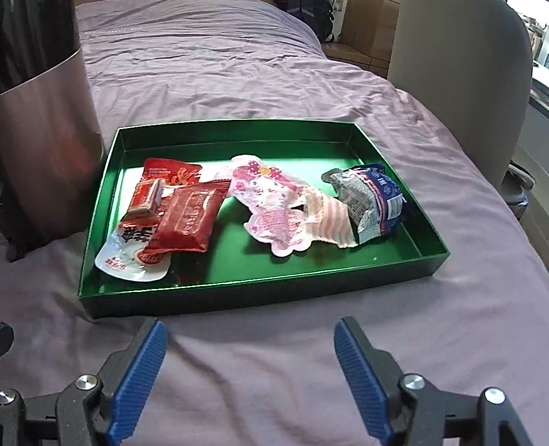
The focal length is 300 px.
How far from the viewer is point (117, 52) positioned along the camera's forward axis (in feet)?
2.047

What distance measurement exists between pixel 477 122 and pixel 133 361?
2.199 ft

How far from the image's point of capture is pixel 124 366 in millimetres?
77

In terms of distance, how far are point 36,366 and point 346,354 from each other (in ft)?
0.640

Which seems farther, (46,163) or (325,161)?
(325,161)

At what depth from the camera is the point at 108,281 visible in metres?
0.206

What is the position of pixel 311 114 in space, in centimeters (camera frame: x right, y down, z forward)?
(5.8, -16.5, 43.7)

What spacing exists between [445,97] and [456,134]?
8.5 centimetres

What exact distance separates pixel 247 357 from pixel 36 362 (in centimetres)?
14.8

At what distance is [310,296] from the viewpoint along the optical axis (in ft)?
0.719

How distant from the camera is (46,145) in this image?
18.0cm

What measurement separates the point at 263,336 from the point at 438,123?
57.8 centimetres

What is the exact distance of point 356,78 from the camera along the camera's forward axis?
0.606 meters

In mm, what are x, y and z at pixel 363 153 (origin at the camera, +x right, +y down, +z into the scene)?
(116, -90, 370)

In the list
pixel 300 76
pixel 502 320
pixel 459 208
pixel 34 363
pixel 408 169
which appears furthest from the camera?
pixel 300 76

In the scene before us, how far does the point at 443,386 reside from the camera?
0.179 meters

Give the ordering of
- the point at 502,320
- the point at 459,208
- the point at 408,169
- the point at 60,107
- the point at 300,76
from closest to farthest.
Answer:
the point at 60,107 < the point at 502,320 < the point at 459,208 < the point at 408,169 < the point at 300,76

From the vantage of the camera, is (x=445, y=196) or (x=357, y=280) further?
(x=445, y=196)

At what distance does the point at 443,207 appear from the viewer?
0.332 metres

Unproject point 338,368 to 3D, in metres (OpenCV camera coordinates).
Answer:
(0.045, 0.097, 0.183)

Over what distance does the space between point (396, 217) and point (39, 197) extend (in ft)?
1.085

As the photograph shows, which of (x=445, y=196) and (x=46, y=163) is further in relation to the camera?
(x=445, y=196)

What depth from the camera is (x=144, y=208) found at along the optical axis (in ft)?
0.759
